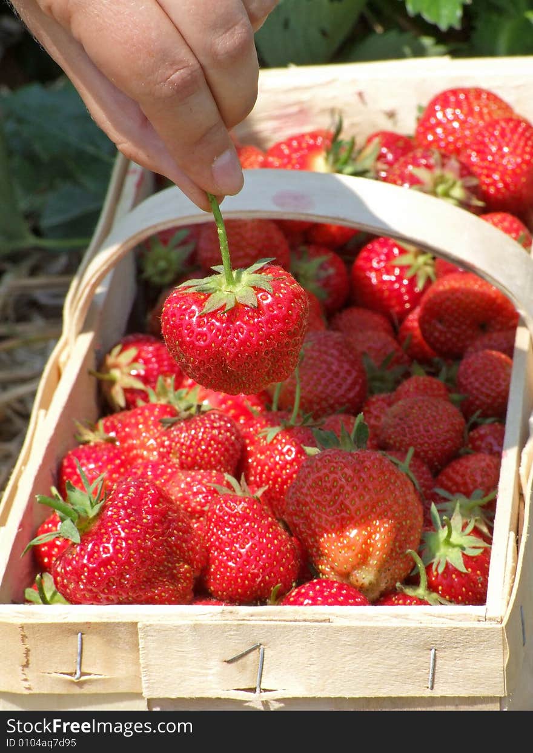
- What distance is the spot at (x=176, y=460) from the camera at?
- 49.6 cm
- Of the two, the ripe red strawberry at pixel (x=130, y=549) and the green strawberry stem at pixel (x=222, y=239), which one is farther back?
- the ripe red strawberry
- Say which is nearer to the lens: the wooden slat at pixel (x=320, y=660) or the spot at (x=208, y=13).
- the spot at (x=208, y=13)
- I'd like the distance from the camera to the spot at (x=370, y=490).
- 43.9 cm
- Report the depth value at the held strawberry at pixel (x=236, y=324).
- 39.5 cm
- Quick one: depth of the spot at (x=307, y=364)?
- 52.0 cm
